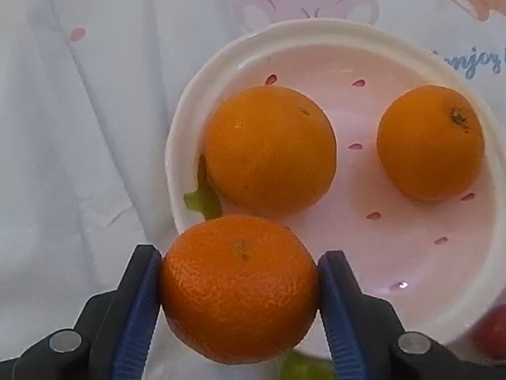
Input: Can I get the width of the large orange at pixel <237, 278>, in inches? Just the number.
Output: 1.6
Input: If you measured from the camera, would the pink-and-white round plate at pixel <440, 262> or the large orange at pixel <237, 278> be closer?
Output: large orange
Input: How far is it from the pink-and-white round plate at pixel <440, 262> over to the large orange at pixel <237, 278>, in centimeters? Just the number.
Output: 15.8
